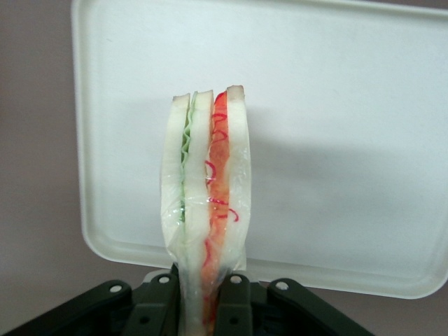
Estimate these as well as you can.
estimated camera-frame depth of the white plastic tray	23.8 cm
